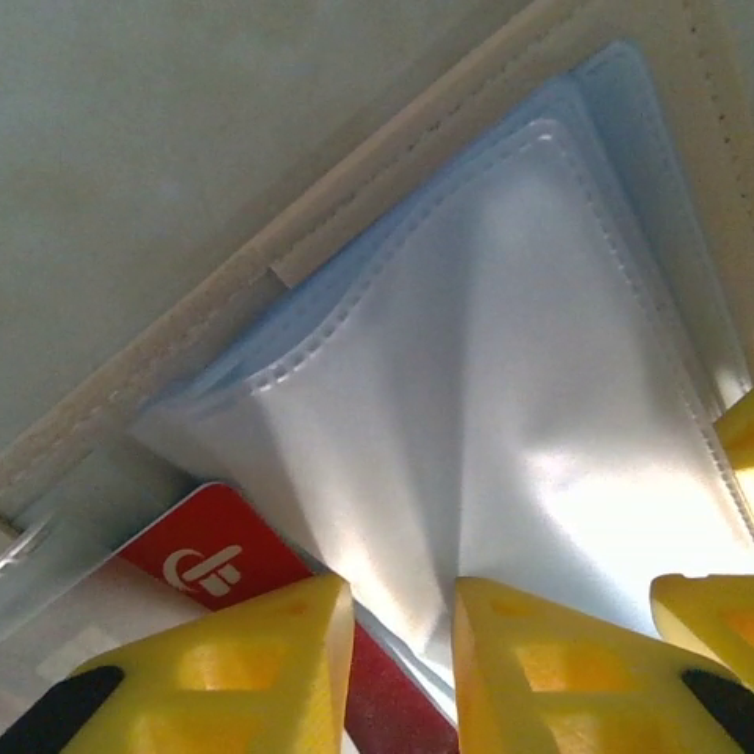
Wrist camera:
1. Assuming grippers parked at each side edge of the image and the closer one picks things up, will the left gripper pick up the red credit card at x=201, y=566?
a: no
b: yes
b: yes
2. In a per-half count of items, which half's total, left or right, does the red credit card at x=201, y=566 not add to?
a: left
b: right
b: right
